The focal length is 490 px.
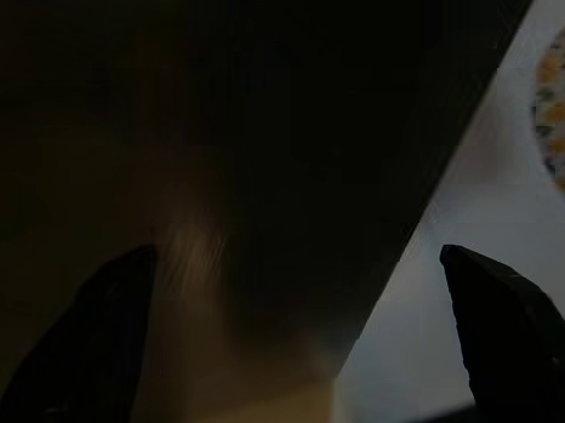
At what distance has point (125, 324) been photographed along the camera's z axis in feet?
0.287

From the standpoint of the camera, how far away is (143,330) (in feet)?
0.334

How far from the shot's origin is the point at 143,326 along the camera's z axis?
0.101m

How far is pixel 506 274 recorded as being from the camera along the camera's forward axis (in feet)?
0.306
